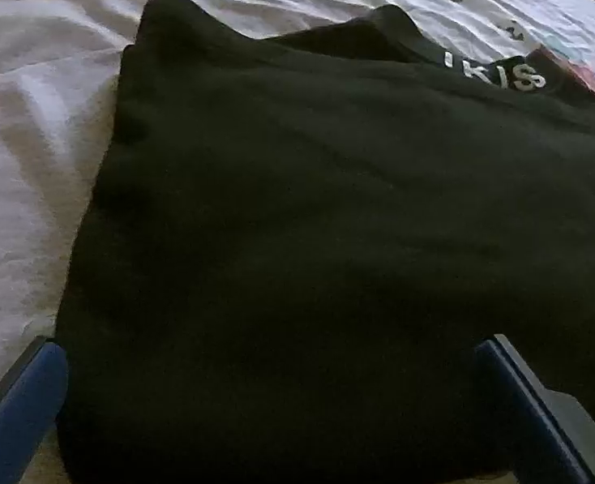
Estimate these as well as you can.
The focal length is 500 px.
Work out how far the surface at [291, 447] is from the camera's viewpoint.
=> 13.2 cm
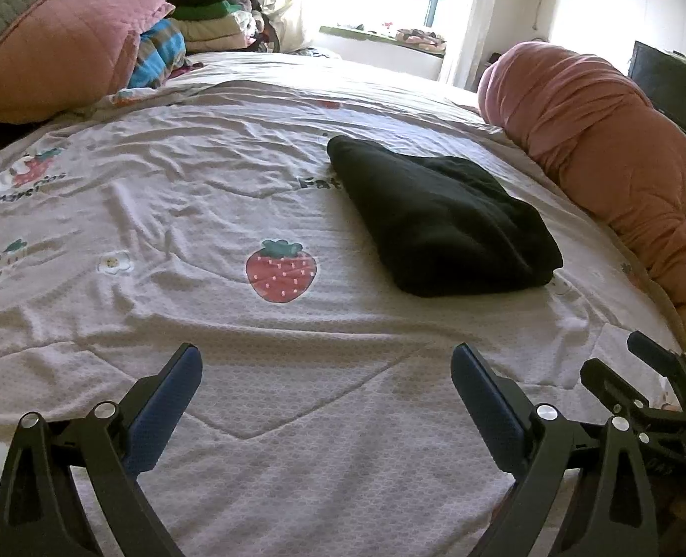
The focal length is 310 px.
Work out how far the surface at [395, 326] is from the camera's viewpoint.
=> 21.5 cm
